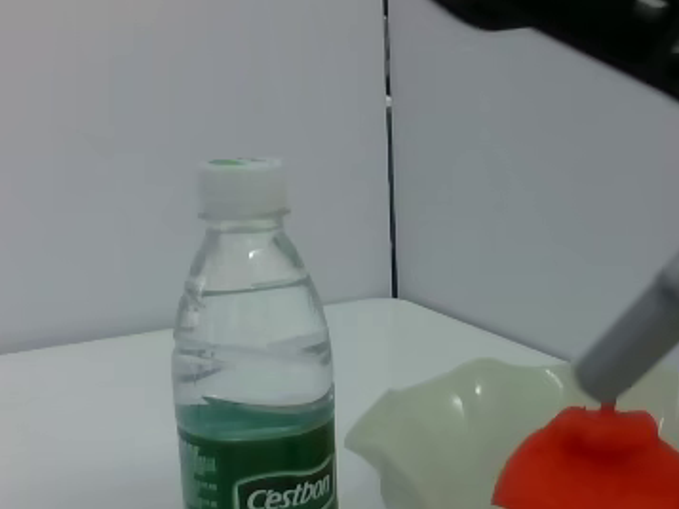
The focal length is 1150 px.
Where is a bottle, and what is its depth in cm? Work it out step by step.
Location: (253, 350)
Opposite edges: (176, 401), (332, 395)
Apparent span = √((332 − 176)² + (401 − 395)²) = 156 px
True span ≈ 5.7 cm
Distance = focal length × true span / apparent span = 1150 × 5.7 / 156 = 42.0 cm
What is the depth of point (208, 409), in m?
0.410
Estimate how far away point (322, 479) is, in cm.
42.6
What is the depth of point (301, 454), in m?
0.415
